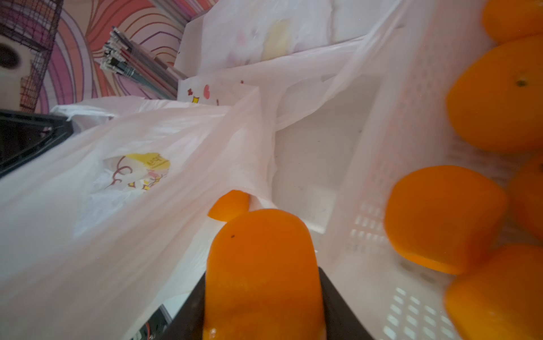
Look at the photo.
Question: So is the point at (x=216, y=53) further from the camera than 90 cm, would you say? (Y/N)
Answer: N

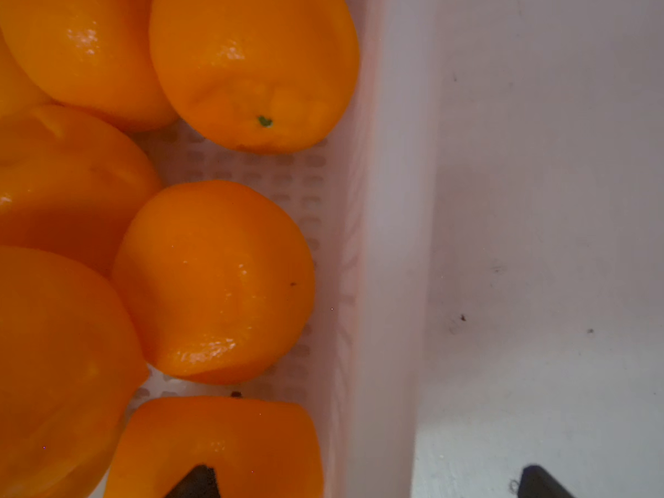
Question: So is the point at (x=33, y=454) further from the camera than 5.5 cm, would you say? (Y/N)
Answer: Y

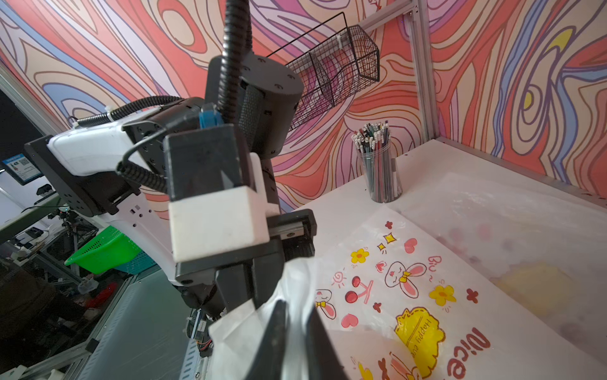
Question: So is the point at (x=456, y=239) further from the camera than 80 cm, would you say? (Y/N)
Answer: N

